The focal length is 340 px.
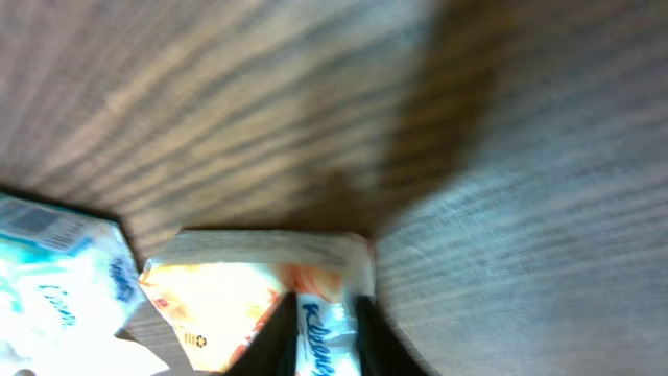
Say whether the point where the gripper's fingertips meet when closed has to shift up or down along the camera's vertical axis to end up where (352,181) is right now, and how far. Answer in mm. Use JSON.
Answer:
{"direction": "up", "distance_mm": 36}

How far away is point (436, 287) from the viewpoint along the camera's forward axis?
11.0 cm

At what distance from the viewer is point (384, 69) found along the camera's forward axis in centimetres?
7.5

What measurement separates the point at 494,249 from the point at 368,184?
4.0cm

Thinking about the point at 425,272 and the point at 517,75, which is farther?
the point at 425,272

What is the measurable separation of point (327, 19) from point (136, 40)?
0.169ft

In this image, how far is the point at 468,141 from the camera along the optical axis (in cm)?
7.9

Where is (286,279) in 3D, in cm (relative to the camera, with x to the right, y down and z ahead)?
(-1.2, 2.5, 9.3)

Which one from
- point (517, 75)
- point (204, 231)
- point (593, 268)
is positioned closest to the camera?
point (517, 75)

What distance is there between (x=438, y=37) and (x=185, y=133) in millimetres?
74

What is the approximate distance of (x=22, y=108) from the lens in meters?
0.112

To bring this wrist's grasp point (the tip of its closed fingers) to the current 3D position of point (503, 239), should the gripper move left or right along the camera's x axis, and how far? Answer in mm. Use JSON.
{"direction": "right", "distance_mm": 47}

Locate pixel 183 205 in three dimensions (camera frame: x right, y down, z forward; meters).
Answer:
(-0.052, 0.007, 0.119)

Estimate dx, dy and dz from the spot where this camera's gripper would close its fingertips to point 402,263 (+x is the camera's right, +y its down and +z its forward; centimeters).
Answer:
(2.3, -1.0, 1.3)

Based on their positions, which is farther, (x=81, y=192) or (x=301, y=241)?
(x=81, y=192)

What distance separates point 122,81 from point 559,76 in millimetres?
108

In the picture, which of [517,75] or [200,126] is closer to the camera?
[517,75]

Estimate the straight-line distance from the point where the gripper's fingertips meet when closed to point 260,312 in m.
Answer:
0.024

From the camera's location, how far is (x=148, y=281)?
0.113 metres

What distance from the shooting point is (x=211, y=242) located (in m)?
0.114

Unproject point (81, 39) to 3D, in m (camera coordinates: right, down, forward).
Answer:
(-0.067, -0.040, 0.090)

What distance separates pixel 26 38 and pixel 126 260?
89 mm

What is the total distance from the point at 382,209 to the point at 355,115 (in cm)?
2.9

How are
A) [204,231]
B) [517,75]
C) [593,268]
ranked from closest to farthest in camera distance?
1. [517,75]
2. [593,268]
3. [204,231]

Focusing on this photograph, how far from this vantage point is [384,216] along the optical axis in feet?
0.323

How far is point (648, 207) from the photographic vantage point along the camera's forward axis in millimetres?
77

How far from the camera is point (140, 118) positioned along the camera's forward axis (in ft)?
0.332
